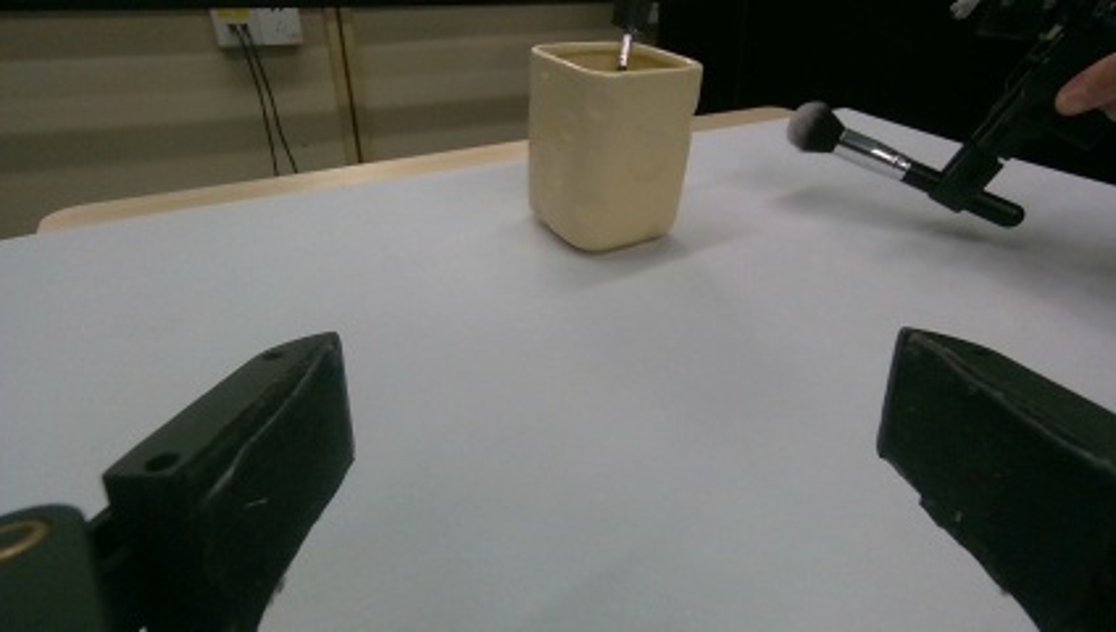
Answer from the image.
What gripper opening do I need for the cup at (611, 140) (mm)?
roughly 95 millimeters

